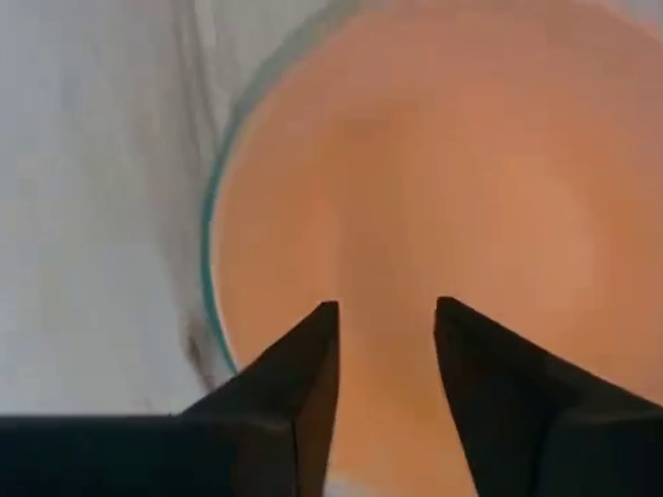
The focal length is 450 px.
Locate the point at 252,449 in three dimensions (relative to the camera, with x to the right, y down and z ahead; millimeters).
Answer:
(-8, 20, 44)

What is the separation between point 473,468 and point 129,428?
7.1 cm

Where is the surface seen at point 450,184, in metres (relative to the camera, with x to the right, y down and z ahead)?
(0.053, -0.028, 0.196)

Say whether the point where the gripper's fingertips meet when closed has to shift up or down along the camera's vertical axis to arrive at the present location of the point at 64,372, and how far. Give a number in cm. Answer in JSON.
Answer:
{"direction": "down", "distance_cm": 3.9}

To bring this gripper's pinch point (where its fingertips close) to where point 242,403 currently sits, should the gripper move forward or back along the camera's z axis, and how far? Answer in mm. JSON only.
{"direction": "back", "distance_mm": 48}

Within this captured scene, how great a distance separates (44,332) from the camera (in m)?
0.210

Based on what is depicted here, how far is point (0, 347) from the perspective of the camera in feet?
0.693

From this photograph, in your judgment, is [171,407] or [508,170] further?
[171,407]

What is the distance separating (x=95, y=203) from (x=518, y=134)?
0.185 meters

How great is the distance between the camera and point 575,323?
188mm

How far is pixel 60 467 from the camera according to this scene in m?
0.035

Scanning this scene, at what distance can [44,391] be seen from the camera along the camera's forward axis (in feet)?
0.703

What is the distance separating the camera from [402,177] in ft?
0.641

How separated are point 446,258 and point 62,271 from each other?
0.571ft

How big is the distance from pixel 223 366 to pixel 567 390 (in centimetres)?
17.6

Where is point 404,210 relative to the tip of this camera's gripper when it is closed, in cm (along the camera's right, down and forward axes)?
(1.8, -3.5, 9.1)

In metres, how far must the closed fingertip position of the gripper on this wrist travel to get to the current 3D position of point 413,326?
0.101

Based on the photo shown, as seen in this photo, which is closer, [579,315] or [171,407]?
[579,315]

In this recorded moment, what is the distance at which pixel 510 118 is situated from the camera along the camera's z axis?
0.581 feet

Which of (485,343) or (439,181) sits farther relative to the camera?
(439,181)

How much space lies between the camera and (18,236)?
20.4 centimetres

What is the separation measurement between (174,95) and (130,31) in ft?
0.105

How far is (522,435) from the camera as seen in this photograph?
0.218ft

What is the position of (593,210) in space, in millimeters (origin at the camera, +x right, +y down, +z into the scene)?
(108, -16, 181)

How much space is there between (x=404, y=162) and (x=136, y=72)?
0.122 m

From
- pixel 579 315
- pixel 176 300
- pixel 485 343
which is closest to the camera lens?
pixel 485 343

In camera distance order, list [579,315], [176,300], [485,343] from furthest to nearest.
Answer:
[176,300] → [579,315] → [485,343]
